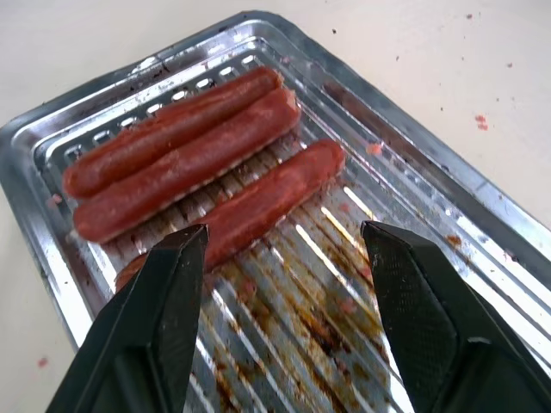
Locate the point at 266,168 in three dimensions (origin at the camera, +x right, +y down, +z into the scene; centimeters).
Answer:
(-0.1, -1.6, 14.0)

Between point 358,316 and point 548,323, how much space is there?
5.9cm

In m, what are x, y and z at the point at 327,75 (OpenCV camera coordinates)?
(0.025, -0.057, 0.148)

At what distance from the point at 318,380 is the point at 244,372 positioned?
24 millimetres

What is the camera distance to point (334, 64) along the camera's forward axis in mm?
148

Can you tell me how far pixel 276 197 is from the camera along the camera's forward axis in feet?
0.389

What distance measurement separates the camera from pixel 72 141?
0.148 m

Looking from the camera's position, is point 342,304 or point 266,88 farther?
point 266,88

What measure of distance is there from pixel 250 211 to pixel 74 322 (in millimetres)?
65

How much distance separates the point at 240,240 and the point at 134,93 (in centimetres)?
9.2

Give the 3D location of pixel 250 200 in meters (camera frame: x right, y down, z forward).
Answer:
(-0.007, -0.002, 0.119)

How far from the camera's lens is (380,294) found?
0.342 ft

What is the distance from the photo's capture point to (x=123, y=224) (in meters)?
0.118

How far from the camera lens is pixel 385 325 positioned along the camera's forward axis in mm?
100

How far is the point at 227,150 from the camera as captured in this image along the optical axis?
0.128 metres

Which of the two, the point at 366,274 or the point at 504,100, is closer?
the point at 366,274

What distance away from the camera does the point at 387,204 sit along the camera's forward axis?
0.416 feet

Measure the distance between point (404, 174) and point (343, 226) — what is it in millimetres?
32

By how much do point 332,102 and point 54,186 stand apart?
12.2 cm

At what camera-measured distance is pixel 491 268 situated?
11.1cm

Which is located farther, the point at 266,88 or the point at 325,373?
the point at 266,88
